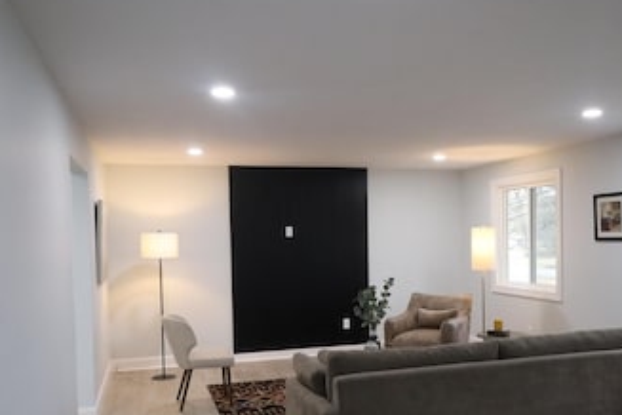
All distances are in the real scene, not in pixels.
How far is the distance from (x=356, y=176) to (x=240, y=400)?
11.2 feet

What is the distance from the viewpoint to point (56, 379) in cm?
335

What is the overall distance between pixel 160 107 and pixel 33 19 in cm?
160

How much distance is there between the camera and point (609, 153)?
18.4 ft

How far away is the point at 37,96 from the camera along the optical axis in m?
3.11

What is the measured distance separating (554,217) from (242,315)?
3755 mm

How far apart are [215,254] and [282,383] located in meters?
1.95

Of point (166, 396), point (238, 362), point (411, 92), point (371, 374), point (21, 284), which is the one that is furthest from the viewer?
point (238, 362)

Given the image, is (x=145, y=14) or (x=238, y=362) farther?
(x=238, y=362)

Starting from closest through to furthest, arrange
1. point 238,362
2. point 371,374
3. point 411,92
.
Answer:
point 371,374, point 411,92, point 238,362

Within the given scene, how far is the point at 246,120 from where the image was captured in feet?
15.7

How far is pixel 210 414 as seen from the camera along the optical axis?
532 centimetres

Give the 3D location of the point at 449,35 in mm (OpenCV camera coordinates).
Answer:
(633, -769, 2854)

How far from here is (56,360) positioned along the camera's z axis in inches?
132

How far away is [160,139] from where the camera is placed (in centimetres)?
568

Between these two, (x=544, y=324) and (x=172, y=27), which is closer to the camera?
(x=172, y=27)

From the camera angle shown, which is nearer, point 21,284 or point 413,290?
point 21,284

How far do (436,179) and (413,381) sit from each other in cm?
550

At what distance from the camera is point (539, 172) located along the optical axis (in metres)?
6.63

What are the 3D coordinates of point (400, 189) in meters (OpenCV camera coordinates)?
(1.19, -0.23, 8.23)

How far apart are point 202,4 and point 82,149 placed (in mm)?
2879

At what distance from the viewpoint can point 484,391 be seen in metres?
3.24

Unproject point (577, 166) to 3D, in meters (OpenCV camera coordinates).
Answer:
(2.64, -0.40, 6.05)
